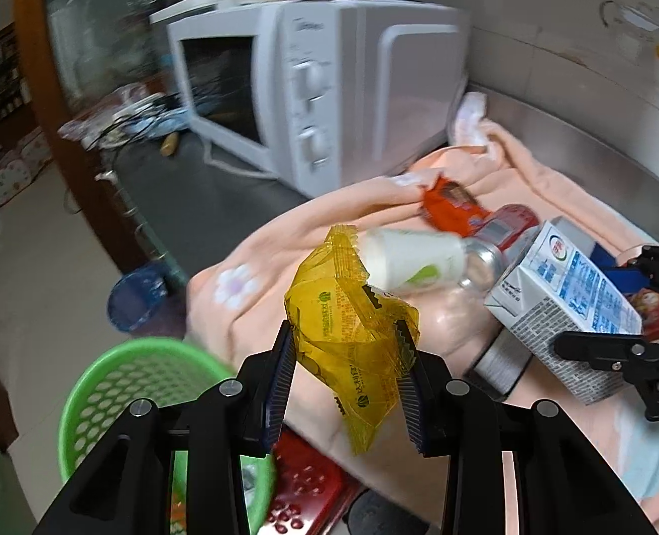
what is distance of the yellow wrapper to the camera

Approx. 10.6cm.

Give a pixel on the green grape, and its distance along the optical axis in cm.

No green grape visible.

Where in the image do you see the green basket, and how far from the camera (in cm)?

106,388, 29.1cm

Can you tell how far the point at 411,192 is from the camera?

Approx. 35.9cm.

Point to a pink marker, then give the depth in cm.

No pink marker in this image.

